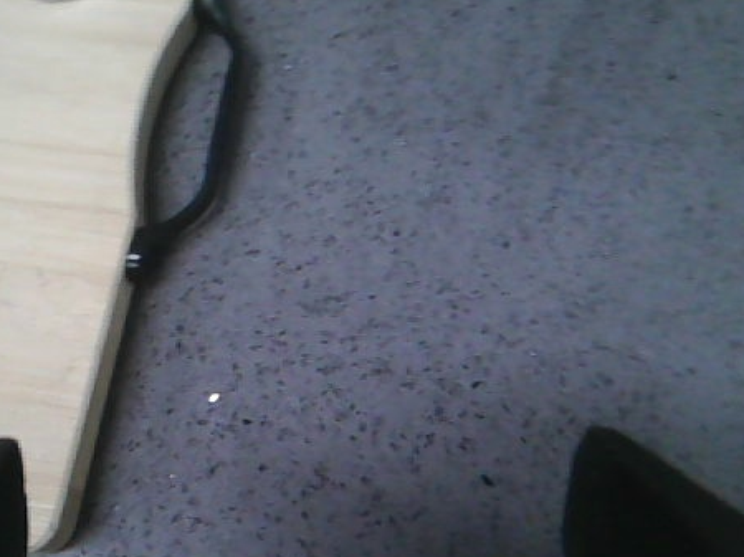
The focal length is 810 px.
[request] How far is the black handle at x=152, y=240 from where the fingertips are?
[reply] It measures 14.9 centimeters.
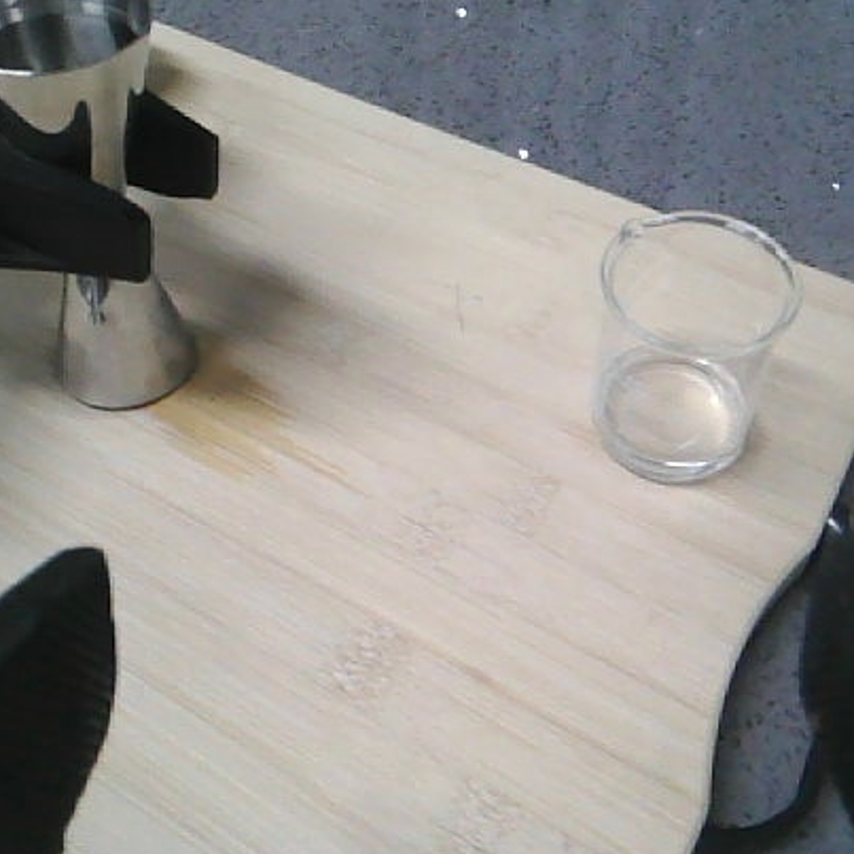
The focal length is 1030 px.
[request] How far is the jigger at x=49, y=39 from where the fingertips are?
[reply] It measures 19.4 centimeters.
